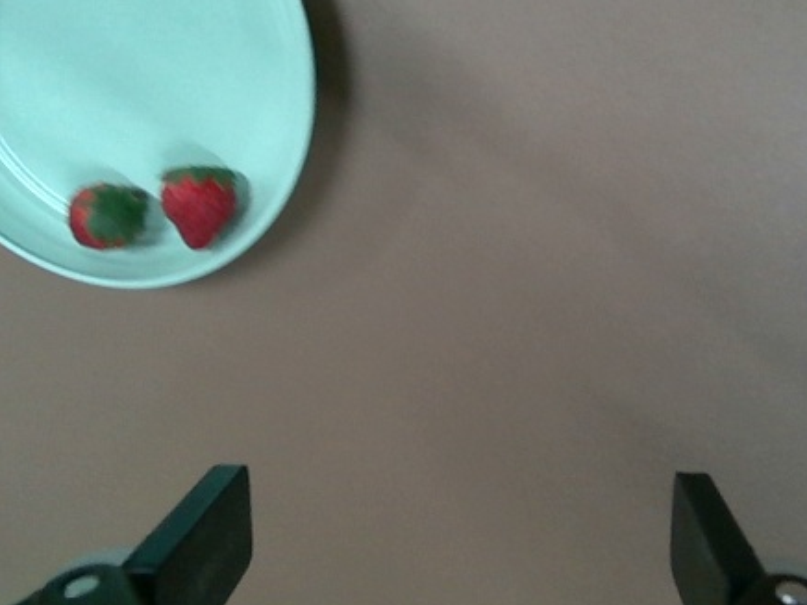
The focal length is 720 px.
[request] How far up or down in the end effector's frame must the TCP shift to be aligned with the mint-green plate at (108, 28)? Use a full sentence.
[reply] In the end effector's frame, the vertical correction needed to align with the mint-green plate at (108, 28) is 5.6 inches up.
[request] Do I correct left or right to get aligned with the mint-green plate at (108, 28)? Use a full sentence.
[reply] The mint-green plate at (108, 28) is positioned to the gripper's left.
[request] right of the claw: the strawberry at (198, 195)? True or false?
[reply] False.
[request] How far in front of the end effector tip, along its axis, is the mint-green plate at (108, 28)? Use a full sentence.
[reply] The mint-green plate at (108, 28) lies ahead of the gripper tips, along the gripper axis, by 6.3 inches.
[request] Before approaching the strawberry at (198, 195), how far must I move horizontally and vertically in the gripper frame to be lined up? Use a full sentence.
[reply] The sideways and vertical offset from the gripper's axis to the strawberry at (198, 195) is 4.8 inches left and 2.7 inches up.
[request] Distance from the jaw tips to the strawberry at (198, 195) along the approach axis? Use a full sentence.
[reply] The fingertips would draw even with the strawberry at (198, 195) after a forward move of 5.8 inches.
